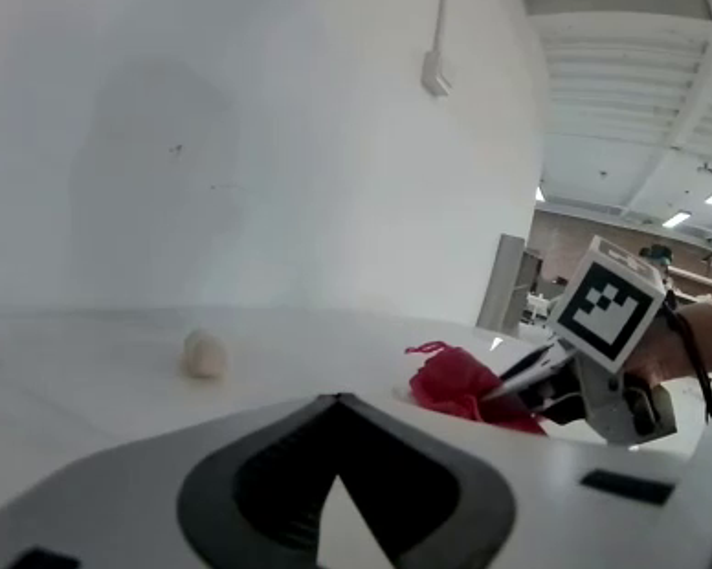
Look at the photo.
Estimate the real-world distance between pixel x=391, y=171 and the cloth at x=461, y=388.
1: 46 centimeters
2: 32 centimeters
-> 1
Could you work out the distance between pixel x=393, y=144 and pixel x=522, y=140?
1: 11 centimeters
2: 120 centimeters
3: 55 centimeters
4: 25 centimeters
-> 2
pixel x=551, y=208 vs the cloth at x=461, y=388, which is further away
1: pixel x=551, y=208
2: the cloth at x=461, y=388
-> 1
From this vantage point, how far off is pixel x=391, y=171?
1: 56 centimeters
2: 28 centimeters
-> 1
